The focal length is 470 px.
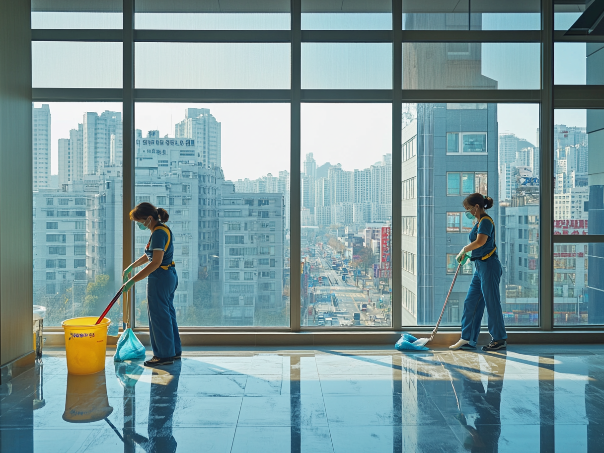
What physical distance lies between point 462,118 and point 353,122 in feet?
3.45

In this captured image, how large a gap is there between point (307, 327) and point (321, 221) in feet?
3.35

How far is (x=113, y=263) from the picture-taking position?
4.43 m

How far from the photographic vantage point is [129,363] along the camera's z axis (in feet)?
12.3

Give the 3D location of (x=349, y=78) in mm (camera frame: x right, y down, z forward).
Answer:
(450, -1409, 4471)

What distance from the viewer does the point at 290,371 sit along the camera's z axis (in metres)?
3.54

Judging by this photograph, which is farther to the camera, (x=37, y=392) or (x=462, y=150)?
(x=462, y=150)

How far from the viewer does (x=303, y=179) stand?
178 inches

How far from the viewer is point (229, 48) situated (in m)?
4.44

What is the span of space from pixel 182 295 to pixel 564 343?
12.0ft

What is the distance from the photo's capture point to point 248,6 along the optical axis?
4.44 metres

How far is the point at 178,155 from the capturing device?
445 centimetres

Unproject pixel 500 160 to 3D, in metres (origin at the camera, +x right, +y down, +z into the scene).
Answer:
(1.92, -0.64, 4.58)

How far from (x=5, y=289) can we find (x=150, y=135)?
5.99 feet

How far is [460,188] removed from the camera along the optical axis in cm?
455

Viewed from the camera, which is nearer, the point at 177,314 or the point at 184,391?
the point at 184,391

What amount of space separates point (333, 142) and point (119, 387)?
110 inches

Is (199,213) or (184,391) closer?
(184,391)

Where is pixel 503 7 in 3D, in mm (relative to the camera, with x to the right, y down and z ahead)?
(1938, -2112, 4549)

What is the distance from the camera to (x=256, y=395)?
9.97ft

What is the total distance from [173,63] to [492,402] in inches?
152
